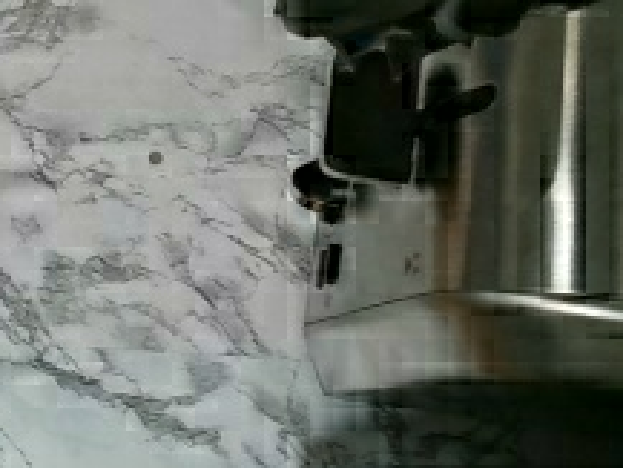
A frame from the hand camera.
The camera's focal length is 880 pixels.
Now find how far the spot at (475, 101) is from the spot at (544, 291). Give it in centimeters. About 5.5 centimeters, straight-line.
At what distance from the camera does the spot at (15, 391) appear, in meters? Close to 0.361 meters.
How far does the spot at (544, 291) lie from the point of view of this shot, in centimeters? It's roughly 23.0 centimeters from the lens.
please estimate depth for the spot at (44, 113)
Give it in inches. Depth: 15.1 inches.
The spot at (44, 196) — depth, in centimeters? About 37.7 centimeters from the camera.
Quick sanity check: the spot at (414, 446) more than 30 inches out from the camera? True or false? False
